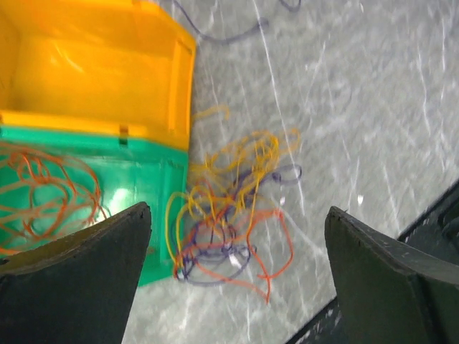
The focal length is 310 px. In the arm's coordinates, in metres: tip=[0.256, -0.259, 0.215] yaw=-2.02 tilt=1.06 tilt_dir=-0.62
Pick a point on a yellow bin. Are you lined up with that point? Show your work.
Yellow bin: at (67, 64)
Where the gripper would land if lowered vertically: (193, 214)
Offset right in the image ≈ -0.135 m
Offset up in the image ≈ 0.149 m
Image right, in the arm's axes = (cos(yaw), sin(yaw)) = (cos(-2.02), sin(-2.02)) = (-0.434, -0.901)
Image up, in the arm's axes = (-sin(yaw), cos(yaw)) = (0.901, -0.434)
Move = offset right · image right + offset up · image up = -0.135 · (-0.434, -0.901) + 0.149 · (0.901, -0.434) = (0.193, 0.057) m
Target = tip + move = (0.256, -0.259) + (0.193, 0.057) = (0.449, -0.202) m
Distance to move = √(0.193² + 0.057²) = 0.201 m
Lined up (within 0.02 m)? 0.201 ≥ 0.02, so no
